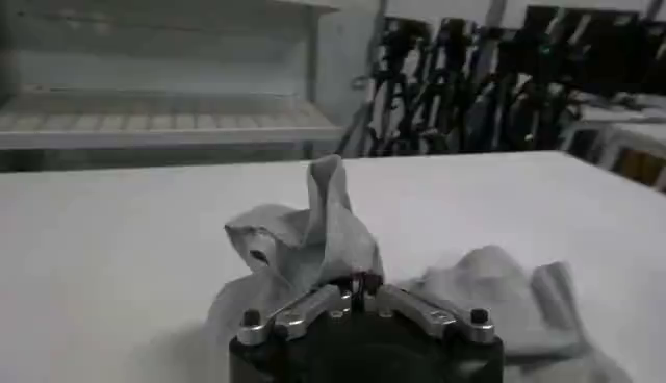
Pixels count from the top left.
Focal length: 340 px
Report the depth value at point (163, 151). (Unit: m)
1.214
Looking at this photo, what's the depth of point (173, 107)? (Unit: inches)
42.2
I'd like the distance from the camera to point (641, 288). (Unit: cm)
42.0
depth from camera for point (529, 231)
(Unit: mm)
512
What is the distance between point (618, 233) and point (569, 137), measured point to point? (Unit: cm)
125.1
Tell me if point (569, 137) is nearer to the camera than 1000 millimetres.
no
